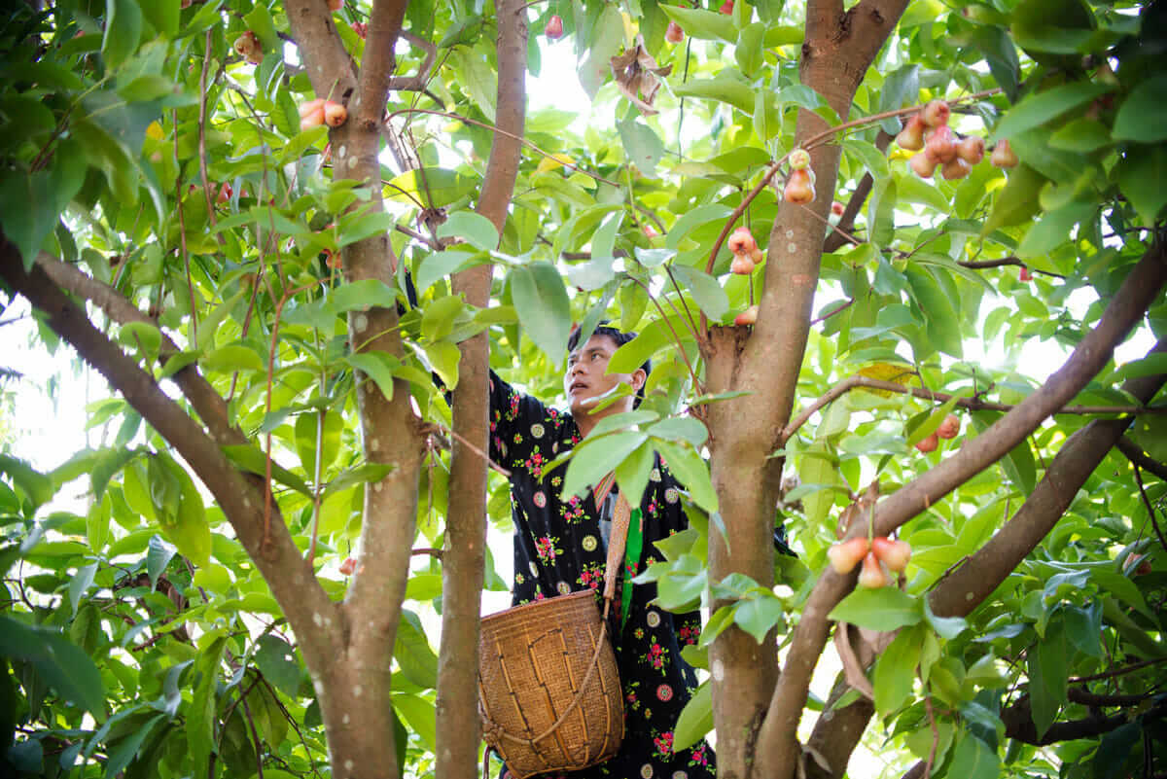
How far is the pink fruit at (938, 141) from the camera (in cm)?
111.8
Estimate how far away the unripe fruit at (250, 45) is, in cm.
135.1
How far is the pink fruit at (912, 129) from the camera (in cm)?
113.7
